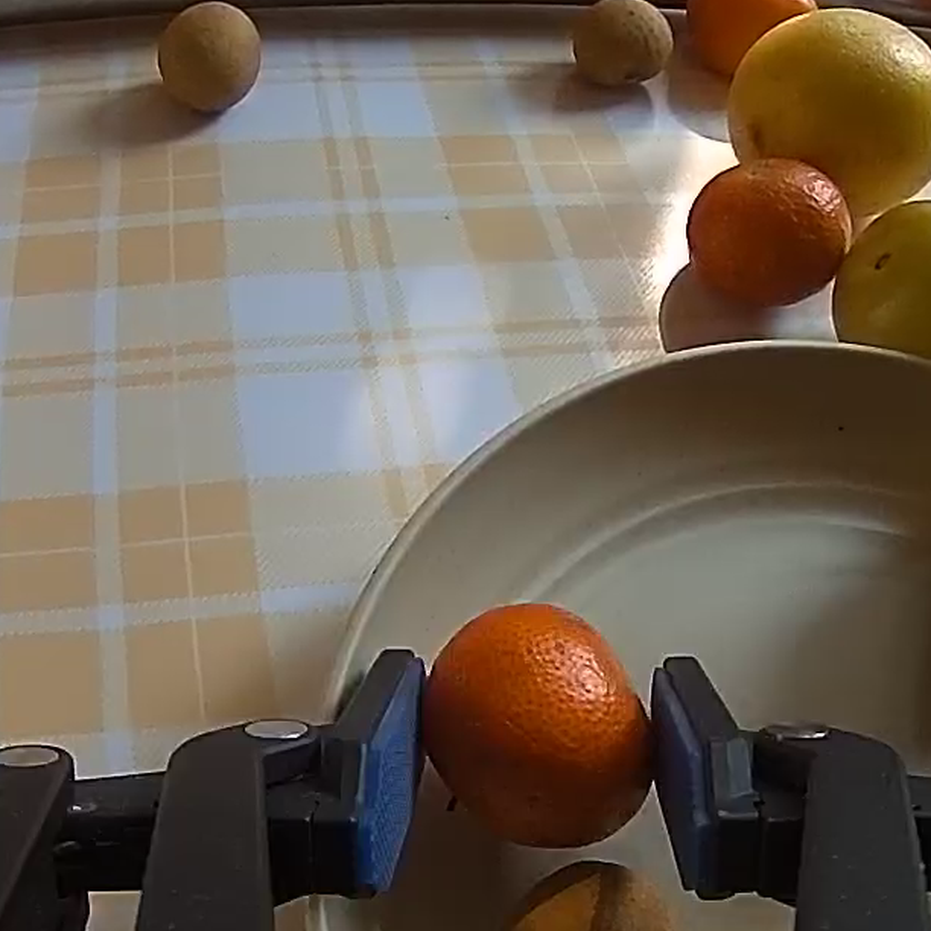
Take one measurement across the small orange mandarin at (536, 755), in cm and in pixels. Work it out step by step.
Real size ≈ 3.2 cm
Edge pixels: (536, 603), (536, 846)
Size in pixels = 846 - 603 = 243 px
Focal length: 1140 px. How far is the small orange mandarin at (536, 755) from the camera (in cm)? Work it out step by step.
Depth = focal length · real size / size in pixels = 1140 · 3.2 / 243 = 15.0 cm
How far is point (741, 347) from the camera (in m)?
0.215
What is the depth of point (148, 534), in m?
0.202
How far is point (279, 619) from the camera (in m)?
0.195
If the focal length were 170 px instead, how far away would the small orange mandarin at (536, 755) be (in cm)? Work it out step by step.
Depth = focal length · real size / size in pixels = 170 · 3.2 / 243 = 2.2 cm
